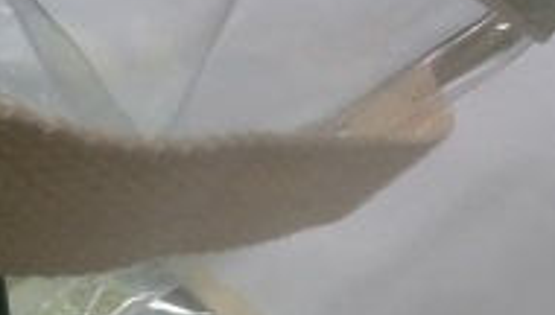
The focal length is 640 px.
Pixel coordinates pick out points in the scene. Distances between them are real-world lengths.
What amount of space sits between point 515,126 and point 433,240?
0.408ft

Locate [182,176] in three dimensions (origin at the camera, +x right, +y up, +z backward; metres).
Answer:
(-0.010, -0.002, -0.069)

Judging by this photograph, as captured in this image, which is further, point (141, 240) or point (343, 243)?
point (343, 243)

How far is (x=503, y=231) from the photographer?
27.9 centimetres

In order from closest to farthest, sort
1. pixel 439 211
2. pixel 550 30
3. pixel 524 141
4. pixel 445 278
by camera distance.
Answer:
pixel 550 30
pixel 445 278
pixel 439 211
pixel 524 141

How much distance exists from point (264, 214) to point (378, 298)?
0.152 meters

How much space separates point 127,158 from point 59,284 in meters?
0.157

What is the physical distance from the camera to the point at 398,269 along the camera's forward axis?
0.247 m

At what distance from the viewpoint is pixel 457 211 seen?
0.285 m

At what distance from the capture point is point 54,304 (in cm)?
19.5

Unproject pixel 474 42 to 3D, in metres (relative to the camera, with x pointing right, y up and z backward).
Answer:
(0.043, 0.025, -0.144)

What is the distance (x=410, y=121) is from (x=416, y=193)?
0.501 ft

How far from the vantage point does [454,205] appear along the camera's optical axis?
0.289 meters

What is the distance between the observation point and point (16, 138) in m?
0.053

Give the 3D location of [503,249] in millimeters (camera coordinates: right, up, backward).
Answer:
(94, -39, -269)

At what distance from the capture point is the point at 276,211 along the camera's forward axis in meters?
0.095

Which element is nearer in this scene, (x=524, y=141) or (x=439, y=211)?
(x=439, y=211)

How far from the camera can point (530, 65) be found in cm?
43.3

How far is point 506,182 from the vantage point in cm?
31.2

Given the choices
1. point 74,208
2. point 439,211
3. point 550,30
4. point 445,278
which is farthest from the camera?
point 439,211

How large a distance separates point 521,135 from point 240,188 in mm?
304
